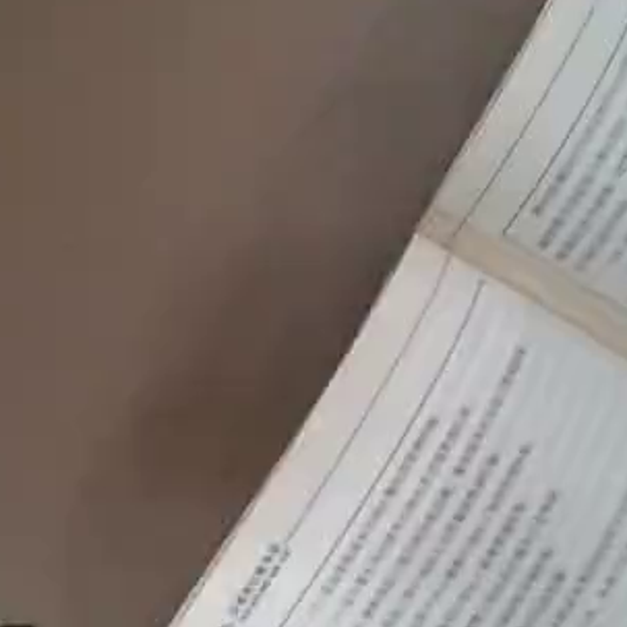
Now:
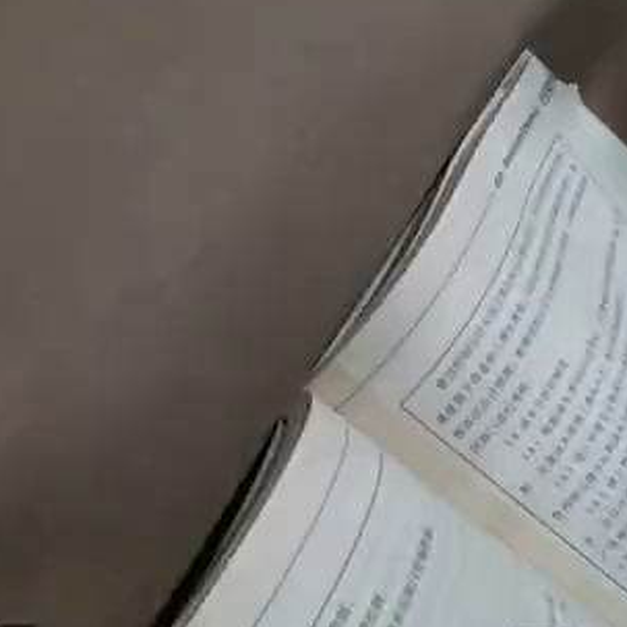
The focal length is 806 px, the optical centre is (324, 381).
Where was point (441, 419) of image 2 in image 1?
[541, 244]
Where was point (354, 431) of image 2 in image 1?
[457, 263]
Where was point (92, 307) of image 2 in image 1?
[224, 182]
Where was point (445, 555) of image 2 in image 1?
[537, 370]
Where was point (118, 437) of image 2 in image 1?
[257, 289]
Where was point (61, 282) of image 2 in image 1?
[197, 165]
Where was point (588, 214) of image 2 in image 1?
out of view
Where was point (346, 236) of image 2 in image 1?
[452, 75]
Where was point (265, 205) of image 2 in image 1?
[370, 60]
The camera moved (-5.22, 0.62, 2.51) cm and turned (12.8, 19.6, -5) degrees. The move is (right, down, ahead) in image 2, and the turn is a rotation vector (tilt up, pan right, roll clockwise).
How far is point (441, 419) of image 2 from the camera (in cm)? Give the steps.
Same point in image 1: (541, 244)
Lens distortion: small
Without the rotation = (541, 244) rotated by (-12.8, -19.6, 5) degrees = (261, 435)
Parallax in x = 261 - 441 = -180 px
Pixels from centre = 261 - 324 = -63 px
Depth = (focal length · move right - pixels from centre · move ahead) / parallax = (806 · (-5.22) - (-63) · 2.51) / (-180) = (-4207.32 - (-158.13)) / (-180) = -4049.19 / (-180) = 22.5 cm
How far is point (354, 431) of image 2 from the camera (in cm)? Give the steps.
Same point in image 1: (457, 263)
Lens distortion: small
Without the rotation = (457, 263) rotated by (-12.8, -19.6, 5) degrees = (180, 445)
Parallax in x = 180 - 354 = -174 px
Pixels from centre = 180 - 324 = -144 px
Depth = (focal length · move right - pixels from centre · move ahead) / parallax = (806 · (-5.22) - (-144) · 2.51) / (-174) = (-4207.32 - (-361.44)) / (-174) = -3845.88 / (-174) = 22.1 cm
